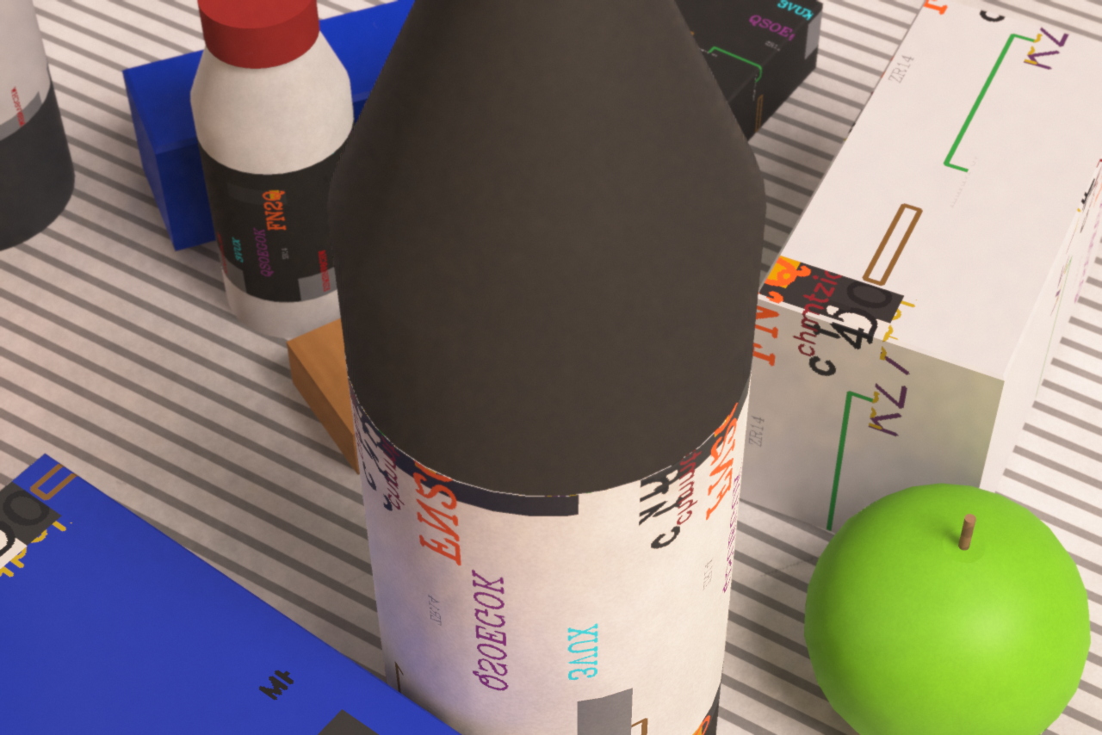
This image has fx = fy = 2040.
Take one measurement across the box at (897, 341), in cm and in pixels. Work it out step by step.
Actual size ≈ 14.8 cm
Opposite edges: (818, 526), (1034, 24)
Size in pixels = √((1034 − 818)² + (526 − 24)²) = 546 px
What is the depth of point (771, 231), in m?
0.611
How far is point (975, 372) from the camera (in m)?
0.470
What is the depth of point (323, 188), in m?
0.547
